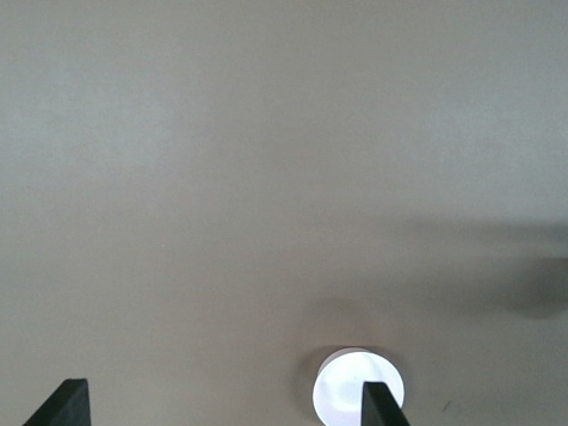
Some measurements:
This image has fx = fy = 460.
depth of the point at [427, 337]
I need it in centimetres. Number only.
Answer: 63.9
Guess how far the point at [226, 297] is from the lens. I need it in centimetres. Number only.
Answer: 61.6
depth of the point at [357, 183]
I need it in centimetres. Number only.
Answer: 61.3
